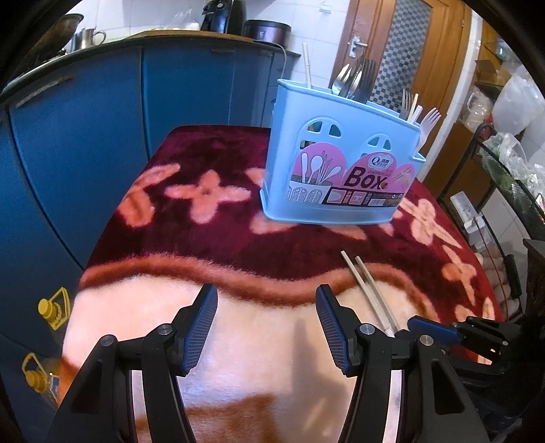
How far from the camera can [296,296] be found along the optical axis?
0.162 m

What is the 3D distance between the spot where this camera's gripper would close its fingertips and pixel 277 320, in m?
0.034

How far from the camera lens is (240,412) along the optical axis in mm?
96

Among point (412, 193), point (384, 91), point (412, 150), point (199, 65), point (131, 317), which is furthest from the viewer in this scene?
point (384, 91)

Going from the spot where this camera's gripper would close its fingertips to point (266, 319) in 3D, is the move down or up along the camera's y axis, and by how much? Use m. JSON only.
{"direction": "down", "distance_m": 0.028}

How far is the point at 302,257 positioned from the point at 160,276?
0.413 ft

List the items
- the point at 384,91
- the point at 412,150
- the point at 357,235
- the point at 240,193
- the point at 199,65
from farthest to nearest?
the point at 384,91
the point at 199,65
the point at 240,193
the point at 357,235
the point at 412,150

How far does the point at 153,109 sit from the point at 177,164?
403 millimetres

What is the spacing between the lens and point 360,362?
0.062 meters

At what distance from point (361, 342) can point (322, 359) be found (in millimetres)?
75

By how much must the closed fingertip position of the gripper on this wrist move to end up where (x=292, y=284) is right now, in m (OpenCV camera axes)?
(0.020, 0.008, 0.039)

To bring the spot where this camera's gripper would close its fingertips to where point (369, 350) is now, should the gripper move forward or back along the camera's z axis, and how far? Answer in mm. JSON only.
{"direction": "back", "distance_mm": 68}

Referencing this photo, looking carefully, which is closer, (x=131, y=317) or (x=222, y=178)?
(x=131, y=317)

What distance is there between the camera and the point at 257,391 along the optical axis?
4.25 inches

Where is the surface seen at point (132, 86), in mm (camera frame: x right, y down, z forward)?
(-364, -393, 371)

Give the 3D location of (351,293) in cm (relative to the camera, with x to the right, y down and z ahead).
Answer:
(7.3, 5.3, 17.0)

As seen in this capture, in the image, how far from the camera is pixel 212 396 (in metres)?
0.100

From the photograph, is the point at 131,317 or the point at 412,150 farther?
the point at 412,150

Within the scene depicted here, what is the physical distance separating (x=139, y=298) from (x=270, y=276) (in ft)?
0.354

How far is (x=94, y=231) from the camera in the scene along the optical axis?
0.474m

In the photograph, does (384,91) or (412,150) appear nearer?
(412,150)

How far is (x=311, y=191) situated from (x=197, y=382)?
0.193 metres

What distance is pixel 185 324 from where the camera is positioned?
0.081 meters

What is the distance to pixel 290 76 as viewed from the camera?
124.3cm

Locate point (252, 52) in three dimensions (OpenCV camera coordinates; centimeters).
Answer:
(-7.4, -86.2, 72.9)

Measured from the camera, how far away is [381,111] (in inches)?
5.61

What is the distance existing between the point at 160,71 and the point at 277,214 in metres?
0.589
